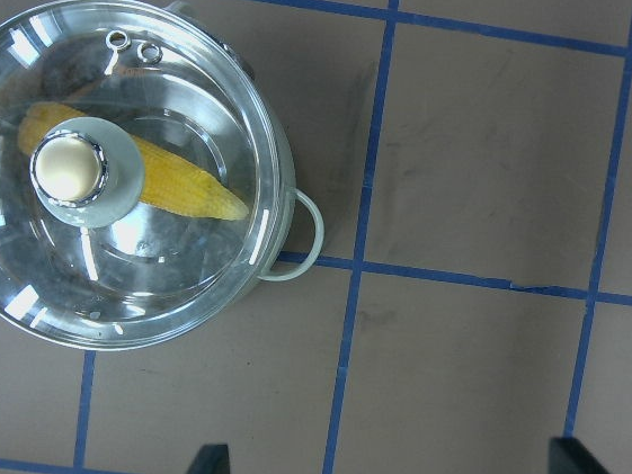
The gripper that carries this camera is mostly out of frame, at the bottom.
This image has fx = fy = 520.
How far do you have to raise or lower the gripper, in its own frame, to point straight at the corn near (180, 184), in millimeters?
up by 94 millimeters
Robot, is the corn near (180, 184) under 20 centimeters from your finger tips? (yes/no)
no
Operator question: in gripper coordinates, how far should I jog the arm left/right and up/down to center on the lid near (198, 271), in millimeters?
left by 132 millimeters and up by 24 millimeters
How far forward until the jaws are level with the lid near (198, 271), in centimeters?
26.6 centimeters
